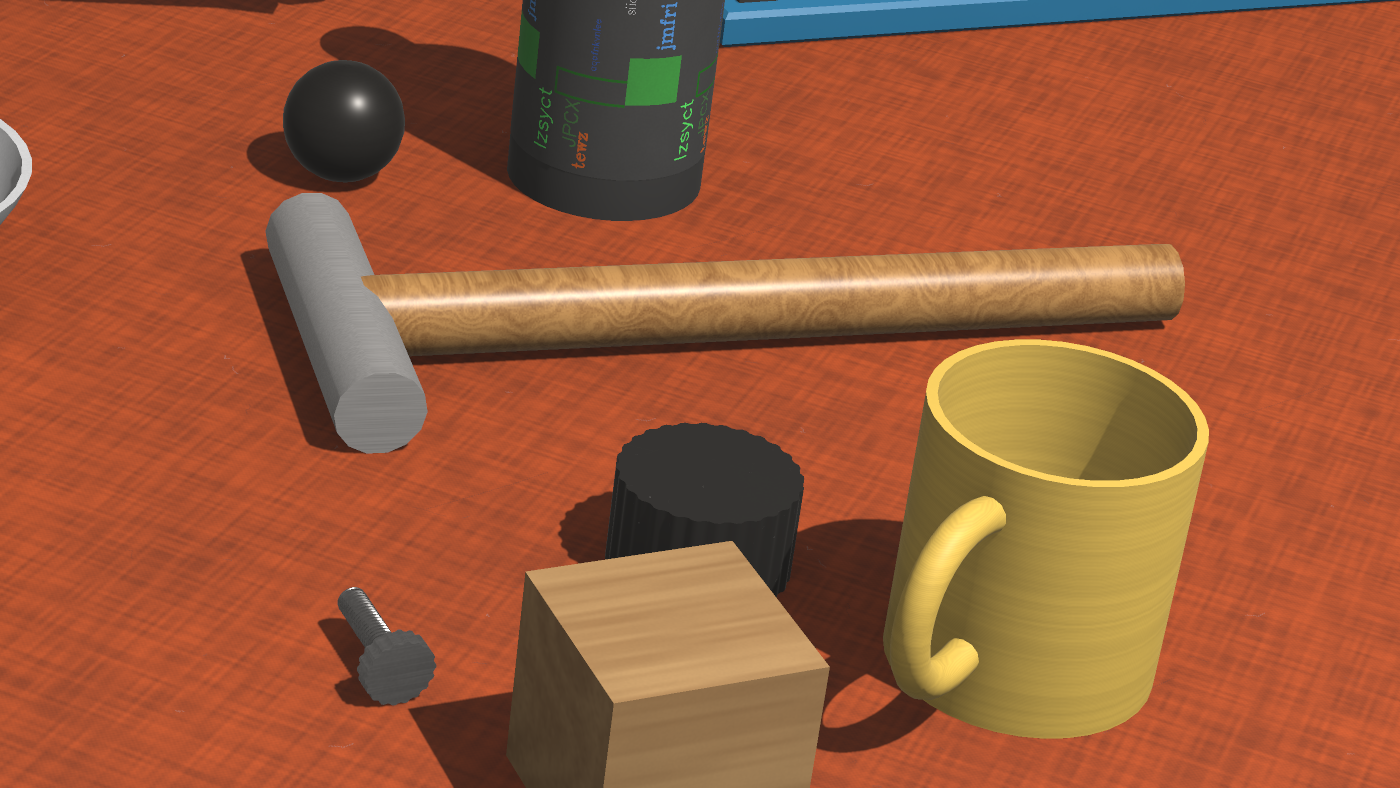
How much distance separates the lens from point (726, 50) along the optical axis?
3.856ft

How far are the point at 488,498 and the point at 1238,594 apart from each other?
0.697 ft

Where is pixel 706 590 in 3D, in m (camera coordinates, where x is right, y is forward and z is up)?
(0.002, 0.765, -0.047)

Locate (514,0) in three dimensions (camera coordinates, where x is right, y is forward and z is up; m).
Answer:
(-0.070, 1.192, 0.148)

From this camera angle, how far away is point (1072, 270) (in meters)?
1.003

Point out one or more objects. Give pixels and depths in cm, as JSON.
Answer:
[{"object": "bolt", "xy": [386, 652], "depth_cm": 79.3}, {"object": "hammer", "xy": [663, 305], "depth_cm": 96.1}]

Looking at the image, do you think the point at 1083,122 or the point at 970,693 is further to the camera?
the point at 1083,122

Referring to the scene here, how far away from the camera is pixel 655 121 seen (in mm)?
1031

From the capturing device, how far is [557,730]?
2.479 ft

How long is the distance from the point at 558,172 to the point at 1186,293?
0.211 metres

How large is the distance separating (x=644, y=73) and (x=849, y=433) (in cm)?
15.0

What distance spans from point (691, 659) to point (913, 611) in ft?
0.213

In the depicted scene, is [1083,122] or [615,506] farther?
[1083,122]

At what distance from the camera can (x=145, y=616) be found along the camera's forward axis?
824 mm

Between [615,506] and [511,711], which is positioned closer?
[511,711]

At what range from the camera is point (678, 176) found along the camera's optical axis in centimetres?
105.0

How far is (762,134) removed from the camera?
3.664ft

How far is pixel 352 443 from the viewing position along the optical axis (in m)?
0.901
